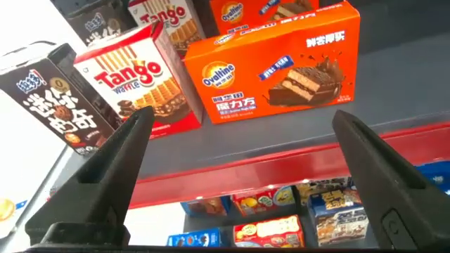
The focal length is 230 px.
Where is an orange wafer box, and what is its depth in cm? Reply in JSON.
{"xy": [131, 67], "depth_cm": 25.6}
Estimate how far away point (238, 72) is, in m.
0.25
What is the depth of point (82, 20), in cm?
39.5
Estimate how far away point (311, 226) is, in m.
0.53
